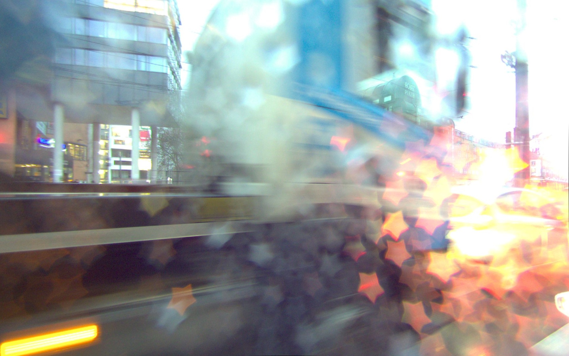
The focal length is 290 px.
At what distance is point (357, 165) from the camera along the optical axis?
5.77 ft

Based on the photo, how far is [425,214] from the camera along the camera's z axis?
2134mm

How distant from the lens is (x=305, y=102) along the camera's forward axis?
143cm

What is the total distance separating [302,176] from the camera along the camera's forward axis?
1.41 meters

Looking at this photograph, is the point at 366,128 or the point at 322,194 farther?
the point at 366,128

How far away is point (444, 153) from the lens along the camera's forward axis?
7.43 feet

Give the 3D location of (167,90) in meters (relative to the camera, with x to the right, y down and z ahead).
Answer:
(-1.27, -0.91, 3.11)

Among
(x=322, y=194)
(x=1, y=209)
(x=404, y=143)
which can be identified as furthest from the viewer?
(x=1, y=209)

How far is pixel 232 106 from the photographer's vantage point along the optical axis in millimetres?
1625

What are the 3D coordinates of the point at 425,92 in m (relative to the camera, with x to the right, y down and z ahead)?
(1.09, -0.66, 2.28)

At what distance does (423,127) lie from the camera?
2.05 m

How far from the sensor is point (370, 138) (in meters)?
1.79

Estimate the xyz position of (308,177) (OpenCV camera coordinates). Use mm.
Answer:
(106, -12, 1435)

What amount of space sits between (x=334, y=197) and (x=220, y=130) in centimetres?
79

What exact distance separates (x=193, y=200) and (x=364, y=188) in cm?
109

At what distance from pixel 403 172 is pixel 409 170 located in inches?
3.2

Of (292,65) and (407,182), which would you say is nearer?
(292,65)

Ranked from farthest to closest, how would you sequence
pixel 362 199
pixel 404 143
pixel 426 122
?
pixel 426 122 > pixel 404 143 > pixel 362 199

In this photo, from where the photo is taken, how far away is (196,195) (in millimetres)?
1815

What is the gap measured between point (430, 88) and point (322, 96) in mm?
1273

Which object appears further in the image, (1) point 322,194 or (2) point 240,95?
(2) point 240,95

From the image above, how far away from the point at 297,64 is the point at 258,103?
262mm

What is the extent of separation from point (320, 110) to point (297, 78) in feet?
0.81
